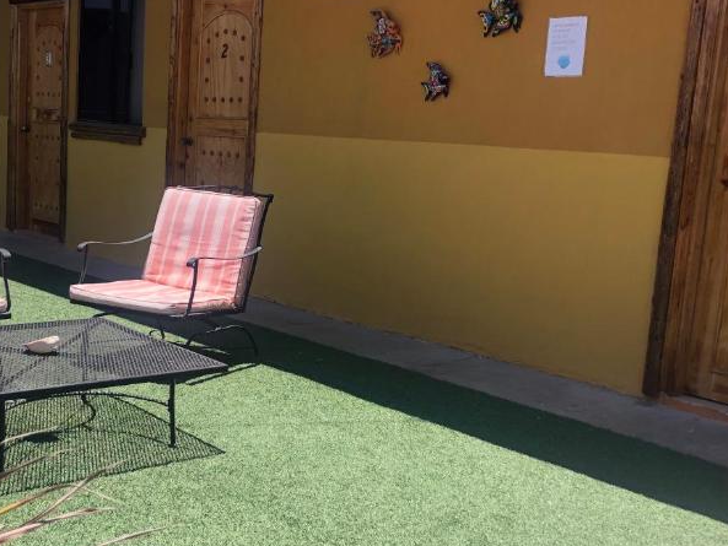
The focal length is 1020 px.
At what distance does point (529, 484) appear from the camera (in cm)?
381

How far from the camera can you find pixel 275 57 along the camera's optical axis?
6992mm

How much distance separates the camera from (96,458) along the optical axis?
363 cm

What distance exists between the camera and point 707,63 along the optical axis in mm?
4866

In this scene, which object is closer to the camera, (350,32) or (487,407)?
(487,407)

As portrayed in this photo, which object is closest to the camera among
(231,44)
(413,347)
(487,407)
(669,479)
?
(669,479)

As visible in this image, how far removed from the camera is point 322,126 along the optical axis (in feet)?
22.0

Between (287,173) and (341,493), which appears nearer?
(341,493)

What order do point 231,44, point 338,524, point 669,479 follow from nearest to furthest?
point 338,524, point 669,479, point 231,44

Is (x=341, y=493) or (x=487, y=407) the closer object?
(x=341, y=493)

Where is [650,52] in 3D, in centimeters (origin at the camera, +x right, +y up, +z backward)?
(136, 105, -508)

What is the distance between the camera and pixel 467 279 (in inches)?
234

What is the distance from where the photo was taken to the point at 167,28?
7787 millimetres

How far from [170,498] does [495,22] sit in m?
3.44

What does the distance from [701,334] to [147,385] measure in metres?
2.67

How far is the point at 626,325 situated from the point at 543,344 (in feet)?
1.71

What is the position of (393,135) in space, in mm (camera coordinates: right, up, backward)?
(173, 834, -6276)

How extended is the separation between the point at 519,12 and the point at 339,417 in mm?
2505

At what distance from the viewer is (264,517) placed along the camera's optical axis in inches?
127

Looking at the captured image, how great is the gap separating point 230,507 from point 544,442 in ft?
5.29

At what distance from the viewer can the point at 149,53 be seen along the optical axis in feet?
26.2

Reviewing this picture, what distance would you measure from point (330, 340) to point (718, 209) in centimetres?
227

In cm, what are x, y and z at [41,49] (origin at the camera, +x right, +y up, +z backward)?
(-302, 209, -936)
